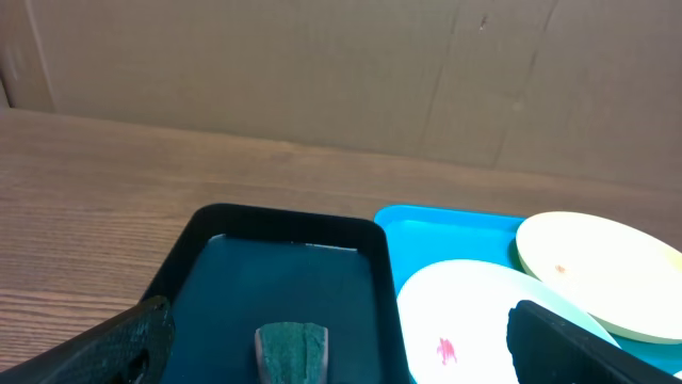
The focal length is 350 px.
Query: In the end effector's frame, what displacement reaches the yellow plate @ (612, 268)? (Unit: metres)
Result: right by 0.312 meters, down by 0.180 meters and forward by 0.247 meters
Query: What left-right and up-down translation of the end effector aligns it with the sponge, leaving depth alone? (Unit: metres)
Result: left by 0.034 meters and down by 0.125 meters
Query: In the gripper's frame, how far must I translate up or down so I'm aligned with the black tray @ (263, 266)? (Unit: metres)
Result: down by 0.138 meters
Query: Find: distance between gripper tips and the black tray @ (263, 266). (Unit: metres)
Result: ~0.253 meters
